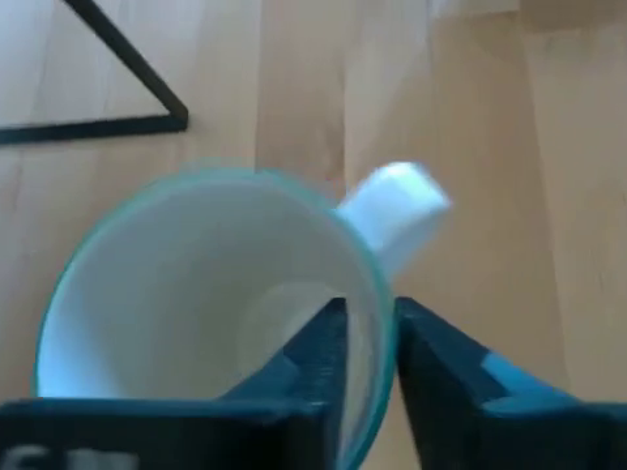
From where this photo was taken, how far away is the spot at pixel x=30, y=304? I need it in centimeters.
22.7 cm
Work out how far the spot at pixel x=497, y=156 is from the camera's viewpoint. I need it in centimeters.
19.9 cm
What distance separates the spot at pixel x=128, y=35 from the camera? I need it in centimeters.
26.2 cm
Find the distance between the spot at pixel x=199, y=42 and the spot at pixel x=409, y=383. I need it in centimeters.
23.4 cm
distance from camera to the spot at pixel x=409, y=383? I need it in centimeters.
8.8 cm
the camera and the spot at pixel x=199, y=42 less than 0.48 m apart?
yes
